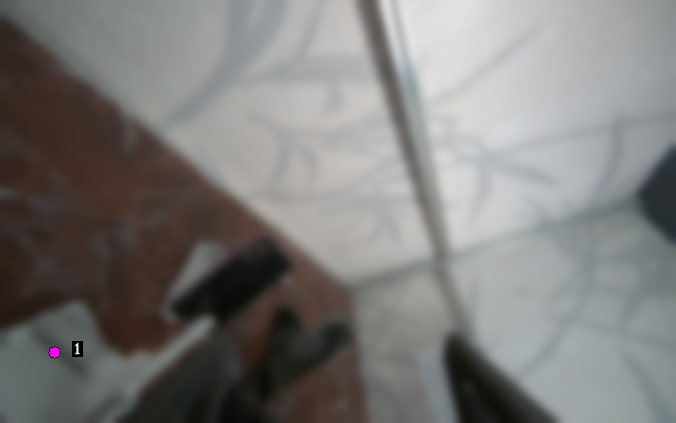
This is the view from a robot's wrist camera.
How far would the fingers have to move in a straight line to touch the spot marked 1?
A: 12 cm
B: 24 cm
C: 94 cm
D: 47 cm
B: 24 cm
